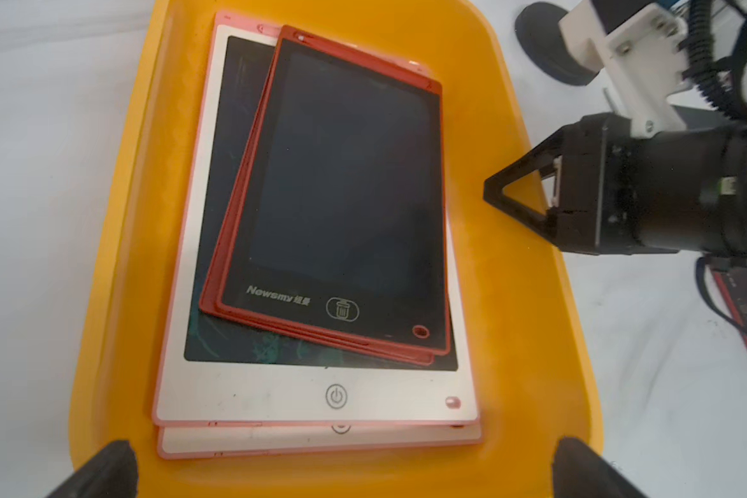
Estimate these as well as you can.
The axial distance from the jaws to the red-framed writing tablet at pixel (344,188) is 202 mm.
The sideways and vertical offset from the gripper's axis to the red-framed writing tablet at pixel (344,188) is 2 mm left and 21 mm down.
